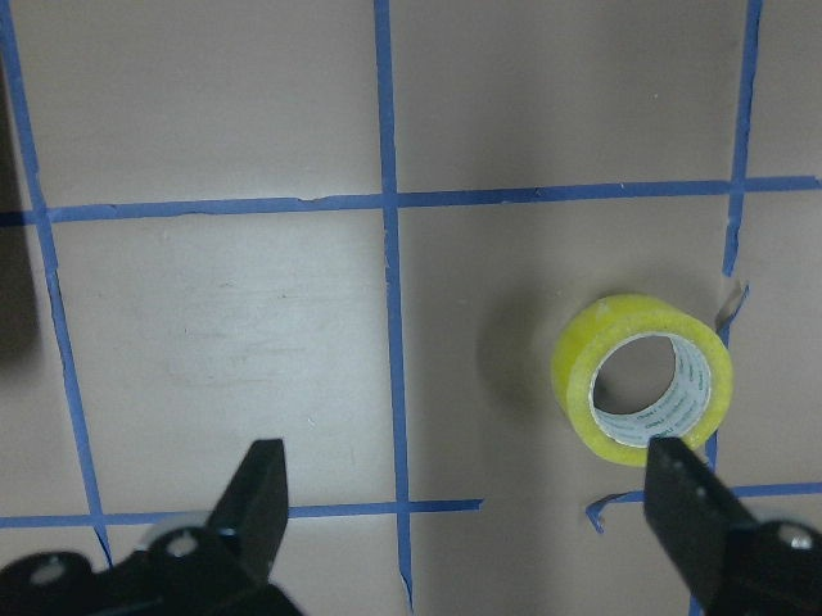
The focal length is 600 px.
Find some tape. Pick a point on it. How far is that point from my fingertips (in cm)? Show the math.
Where the fingertips would meet: at (464, 451), depth ≈ 15.9 cm
Tape: at (691, 407), depth ≈ 40.9 cm
Forward = object depth - fingertip depth = 40.9 - 15.9 = 25.0 cm
Right of the fingertips ≈ 17.3 cm
Down from the fingertips ≈ 3.1 cm
Total distance = sqrt(forward^2 + right^2 + down^2) = sqrt(25.0^2 + 17.3^2 + 3.1^2) = 30.6 cm
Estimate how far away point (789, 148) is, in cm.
40.4
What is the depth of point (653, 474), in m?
0.140
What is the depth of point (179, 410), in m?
0.445
